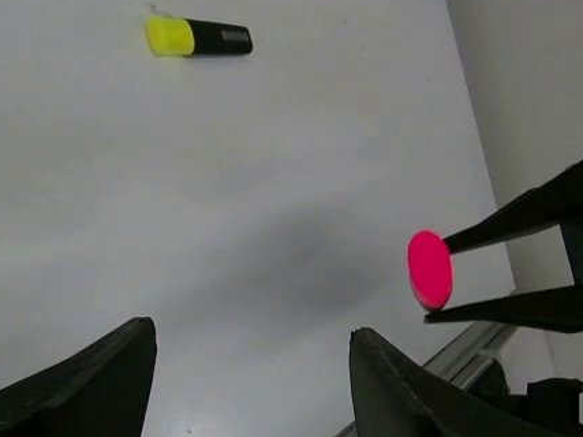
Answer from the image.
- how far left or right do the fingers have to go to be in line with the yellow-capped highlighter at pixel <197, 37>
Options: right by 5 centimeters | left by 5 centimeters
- left by 5 centimeters
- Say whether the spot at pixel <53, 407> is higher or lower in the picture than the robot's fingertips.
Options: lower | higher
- lower
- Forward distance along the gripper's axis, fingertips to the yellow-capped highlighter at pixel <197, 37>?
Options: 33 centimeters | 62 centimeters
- 33 centimeters
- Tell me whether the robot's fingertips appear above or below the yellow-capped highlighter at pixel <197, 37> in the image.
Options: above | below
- below
